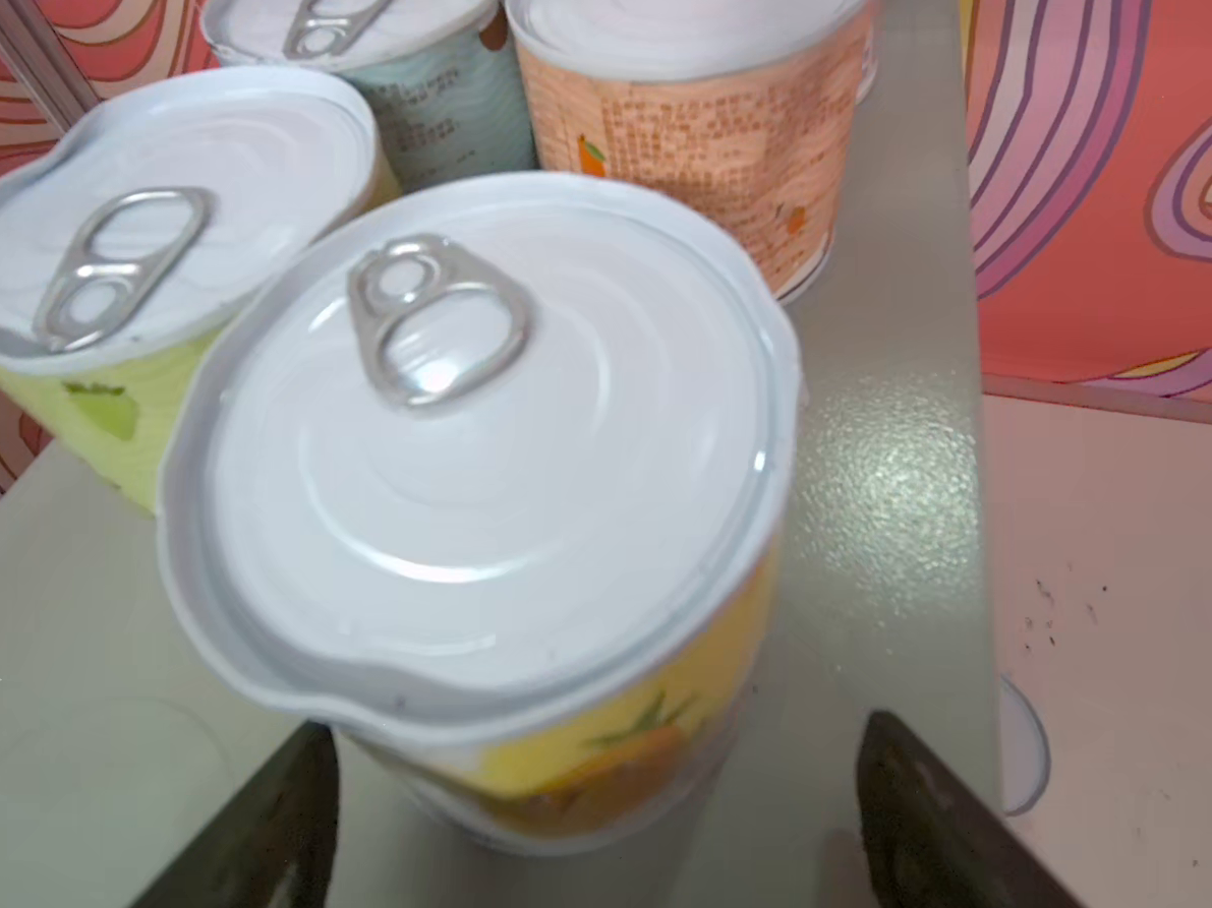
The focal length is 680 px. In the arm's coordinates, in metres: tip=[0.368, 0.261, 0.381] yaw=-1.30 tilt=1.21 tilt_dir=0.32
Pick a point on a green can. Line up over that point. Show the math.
Green can: pixel (148, 252)
Spot straight below the gripper: (578, 751)
Gap right in the picture ≈ -0.065 m
Gap up in the picture ≈ 0.062 m
Picture right, in the arm's axes = (cos(yaw), sin(yaw)) = (cos(-1.30), sin(-1.30)) = (0.267, -0.964)
Picture up, in the arm's axes = (-sin(yaw), cos(yaw)) = (0.964, 0.267)
Move = gap right × picture right + gap up × picture up = -0.065 × (0.267, -0.964) + 0.062 × (0.964, 0.267) = (0.042, 0.079) m
New position = tip + move = (0.368, 0.261) + (0.042, 0.079) = (0.410, 0.340) m
Length of the move = √(0.042² + 0.079²) = 0.089 m
Lined up to begin with (within 0.02 m)? 0.089 ≥ 0.02, so no
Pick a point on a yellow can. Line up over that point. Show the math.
Yellow can: pixel (484, 471)
Spot straight below the gripper: (578, 751)
Gap right in the picture ≈ -0.006 m
Gap up in the picture ≈ 0.017 m
Picture right, in the arm's axes = (cos(yaw), sin(yaw)) = (cos(-1.30), sin(-1.30)) = (0.267, -0.964)
Picture up, in the arm's axes = (-sin(yaw), cos(yaw)) = (0.964, 0.267)
Move = gap right × picture right + gap up × picture up = -0.006 × (0.267, -0.964) + 0.017 × (0.964, 0.267) = (0.015, 0.010) m
New position = tip + move = (0.368, 0.261) + (0.015, 0.010) = (0.383, 0.271) m
Length of the move = √(0.015² + 0.010²) = 0.018 m
Lined up to begin with (within 0.02 m)? 0.018 < 0.02, so yes
